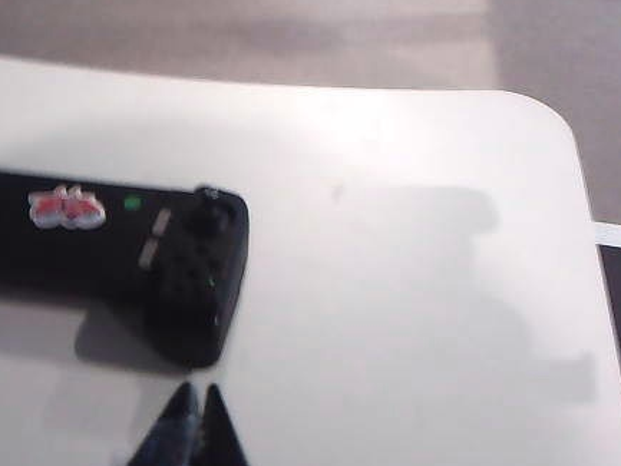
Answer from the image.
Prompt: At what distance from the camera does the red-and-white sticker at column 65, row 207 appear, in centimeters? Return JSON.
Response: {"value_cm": 39.3}

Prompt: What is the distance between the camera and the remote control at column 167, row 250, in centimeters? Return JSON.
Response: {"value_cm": 35.0}

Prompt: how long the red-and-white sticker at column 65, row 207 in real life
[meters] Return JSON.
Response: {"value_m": 0.043}

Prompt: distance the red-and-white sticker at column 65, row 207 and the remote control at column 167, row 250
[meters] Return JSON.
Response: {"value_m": 0.082}

